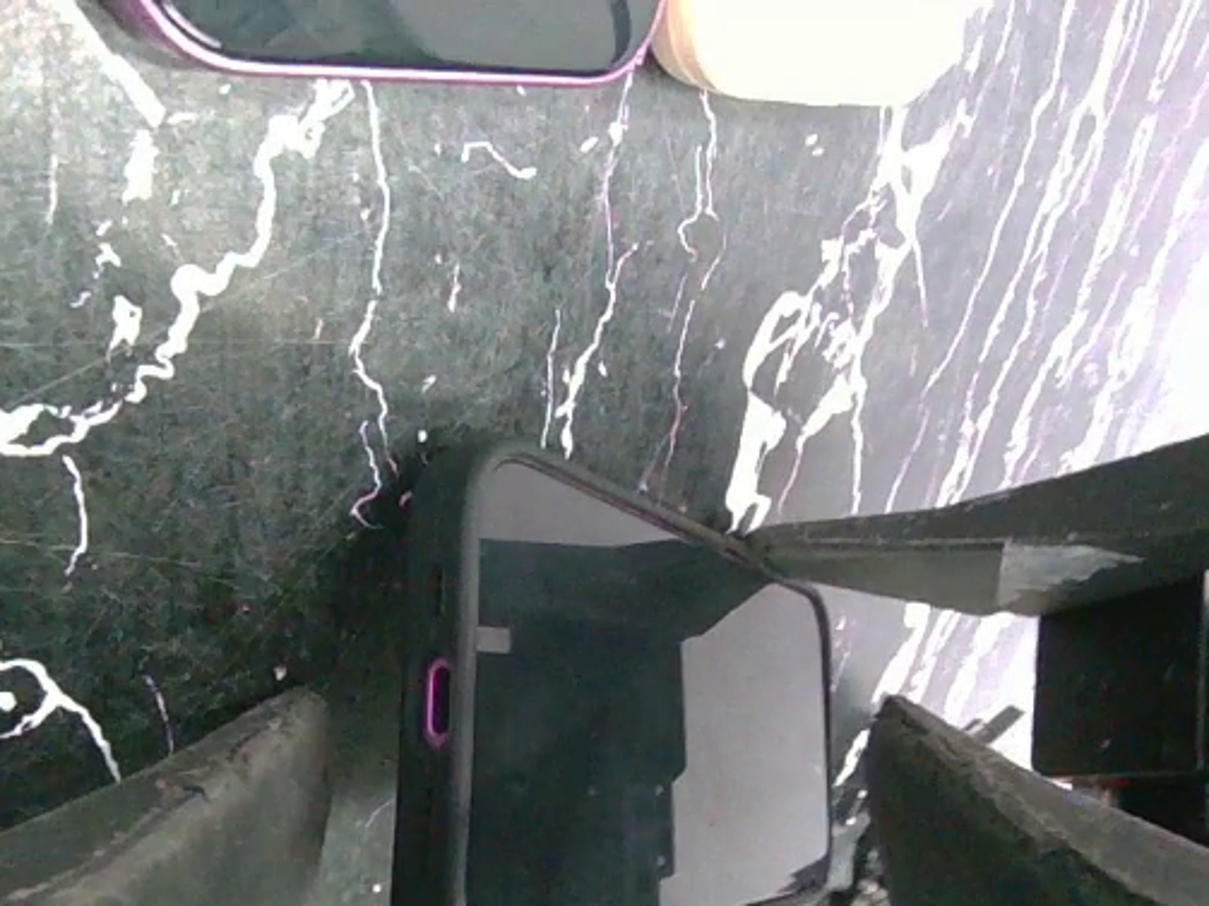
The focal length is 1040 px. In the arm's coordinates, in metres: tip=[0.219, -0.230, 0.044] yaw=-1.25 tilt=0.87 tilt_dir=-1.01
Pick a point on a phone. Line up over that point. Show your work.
Phone: pixel (611, 767)
Going straight down, the gripper lands at: (582, 702)
Error right in the image ≈ 0.003 m
Error up in the image ≈ -0.015 m
Image right, in the arm's axes = (cos(yaw), sin(yaw)) = (cos(-1.25), sin(-1.25)) = (0.315, -0.949)
Image up, in the arm's axes = (-sin(yaw), cos(yaw)) = (0.949, 0.315)
Move = error right · image right + error up · image up = 0.003 · (0.315, -0.949) + (-0.015) · (0.949, 0.315) = (-0.013, -0.008) m
New position = tip + move = (0.219, -0.230) + (-0.013, -0.008) = (0.206, -0.238) m
Length of the move = √((-0.013)² + (-0.008)²) = 0.015 m
Lined up to begin with (within 0.02 m)? 0.015 < 0.02, so yes
